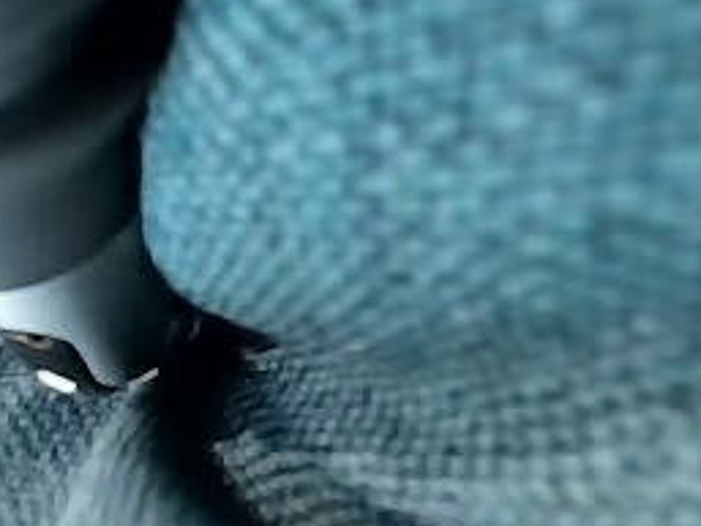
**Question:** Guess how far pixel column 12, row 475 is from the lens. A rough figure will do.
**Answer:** Around 9 centimetres

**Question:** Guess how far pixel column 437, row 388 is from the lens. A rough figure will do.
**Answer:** Around 8 centimetres

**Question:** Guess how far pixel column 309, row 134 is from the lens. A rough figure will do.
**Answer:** Around 7 centimetres

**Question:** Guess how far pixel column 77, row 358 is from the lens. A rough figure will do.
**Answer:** Around 9 centimetres

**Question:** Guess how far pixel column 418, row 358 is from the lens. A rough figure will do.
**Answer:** Around 8 centimetres

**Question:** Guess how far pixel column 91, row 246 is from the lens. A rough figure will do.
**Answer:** Around 8 centimetres

